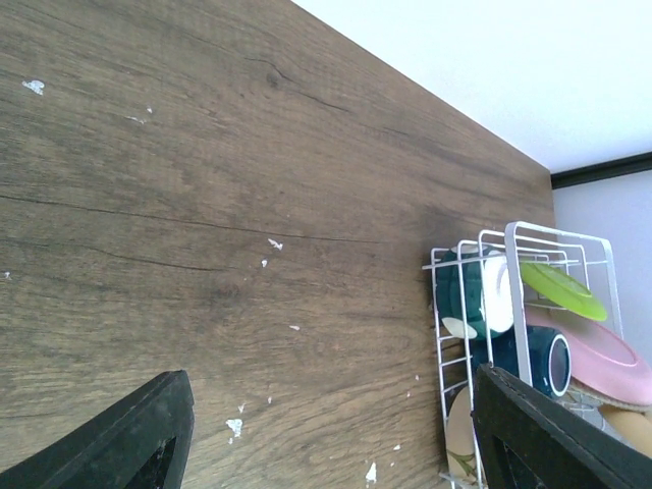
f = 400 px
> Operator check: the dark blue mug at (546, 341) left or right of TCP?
Right
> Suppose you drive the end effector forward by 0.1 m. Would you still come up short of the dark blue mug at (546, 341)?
Yes
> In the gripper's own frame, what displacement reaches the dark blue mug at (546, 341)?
Right 0.245 m / down 0.215 m / forward 0.292 m
